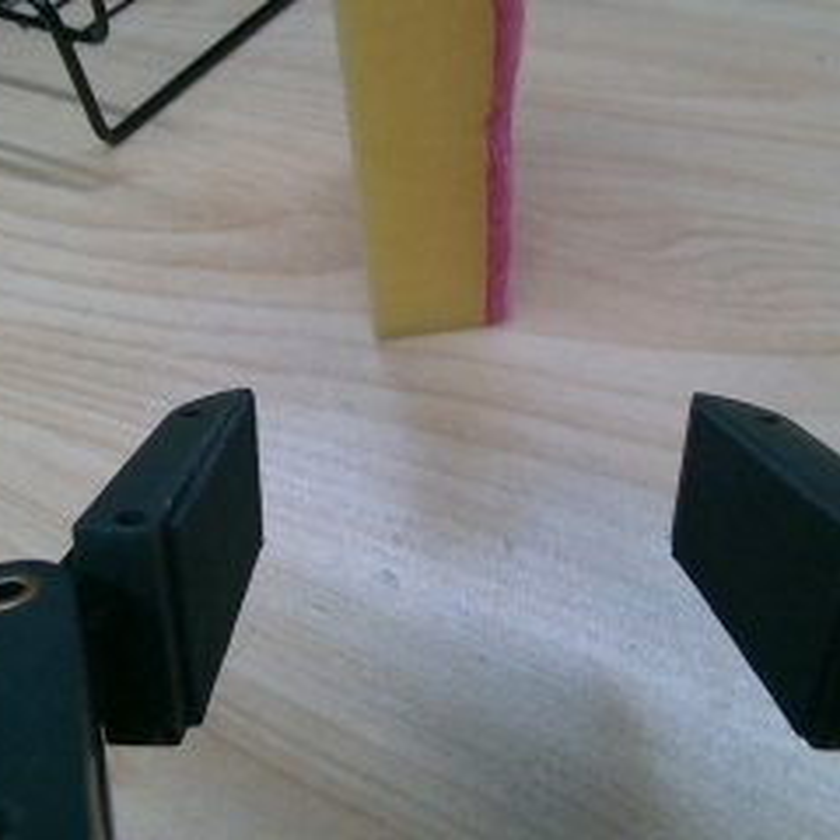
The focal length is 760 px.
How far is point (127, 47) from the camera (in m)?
0.266
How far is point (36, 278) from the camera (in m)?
0.197
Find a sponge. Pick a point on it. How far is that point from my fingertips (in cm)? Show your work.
Where the fingertips would meet: at (468, 464), depth: about 11.2 cm
Sponge: at (428, 50), depth: about 12.0 cm
Ahead = object depth - fingertip depth = 12.0 - 11.2 = 0.8 cm
Right of the fingertips: about -0.6 cm
Down from the fingertips: about -6.5 cm
Distance = sqrt(ahead^2 + right^2 + down^2) = sqrt(0.8^2 + (-0.6)^2 + (-6.5)^2) = 6.6 cm
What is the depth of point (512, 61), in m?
0.123
